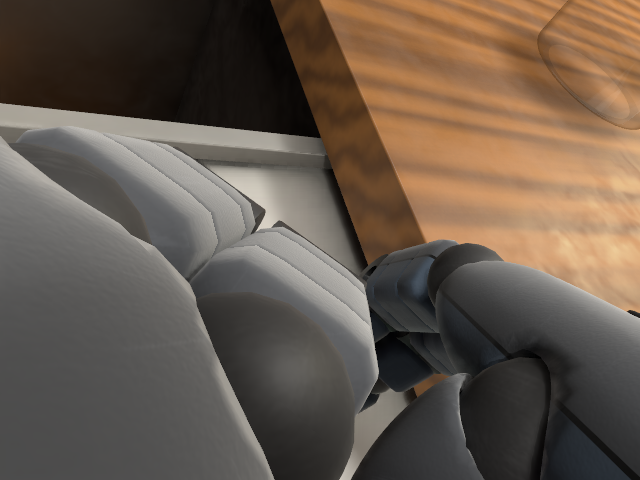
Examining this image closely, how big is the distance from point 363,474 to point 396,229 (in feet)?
1.090

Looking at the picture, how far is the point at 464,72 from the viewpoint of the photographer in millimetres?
547

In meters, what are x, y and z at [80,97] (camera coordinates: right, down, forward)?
(-0.441, -0.262, 0.982)

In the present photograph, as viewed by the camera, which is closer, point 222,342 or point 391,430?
point 222,342

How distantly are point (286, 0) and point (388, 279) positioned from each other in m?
0.498

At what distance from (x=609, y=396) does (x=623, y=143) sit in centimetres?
66.9

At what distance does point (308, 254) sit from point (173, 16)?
37.16 inches

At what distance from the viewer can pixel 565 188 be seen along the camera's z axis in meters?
0.506

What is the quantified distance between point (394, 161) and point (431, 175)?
34 mm

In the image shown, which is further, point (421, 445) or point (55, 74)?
point (55, 74)

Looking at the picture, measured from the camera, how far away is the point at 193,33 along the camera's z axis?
0.934 m

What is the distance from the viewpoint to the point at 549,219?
46.3 cm

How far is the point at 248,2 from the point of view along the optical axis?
2.521 feet

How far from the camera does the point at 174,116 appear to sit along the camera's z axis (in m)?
1.088

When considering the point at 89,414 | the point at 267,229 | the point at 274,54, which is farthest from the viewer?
the point at 274,54

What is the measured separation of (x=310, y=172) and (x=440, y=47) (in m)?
0.195

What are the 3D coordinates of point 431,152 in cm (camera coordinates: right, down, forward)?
(9.2, -7.2, 44.0)

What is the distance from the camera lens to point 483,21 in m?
0.645

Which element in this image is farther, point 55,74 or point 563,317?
point 55,74

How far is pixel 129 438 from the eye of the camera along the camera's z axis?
2.2 centimetres

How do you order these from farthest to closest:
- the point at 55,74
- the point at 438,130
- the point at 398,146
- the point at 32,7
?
the point at 55,74, the point at 32,7, the point at 438,130, the point at 398,146

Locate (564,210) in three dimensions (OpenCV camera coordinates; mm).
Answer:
(221, -27, 483)

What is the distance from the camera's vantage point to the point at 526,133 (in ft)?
1.749
